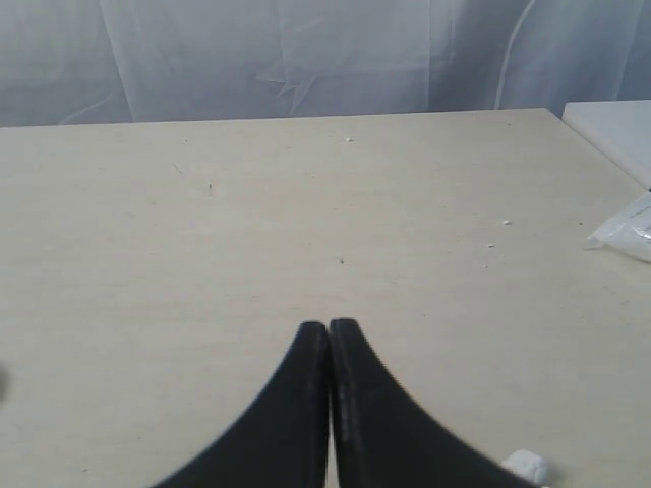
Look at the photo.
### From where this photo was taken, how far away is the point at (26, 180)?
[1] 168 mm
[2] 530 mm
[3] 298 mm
2

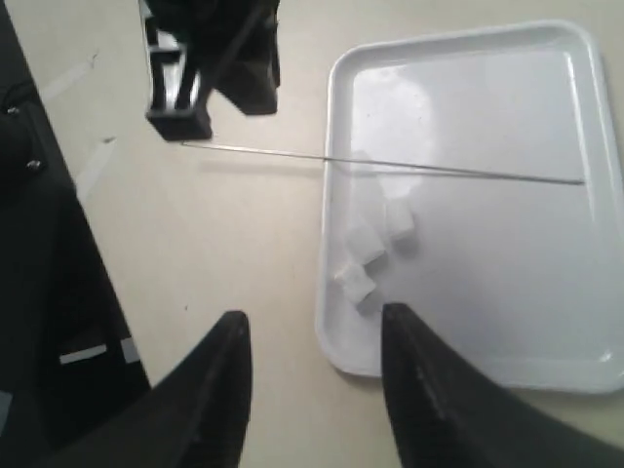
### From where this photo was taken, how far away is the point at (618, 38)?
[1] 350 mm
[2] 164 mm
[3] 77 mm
1

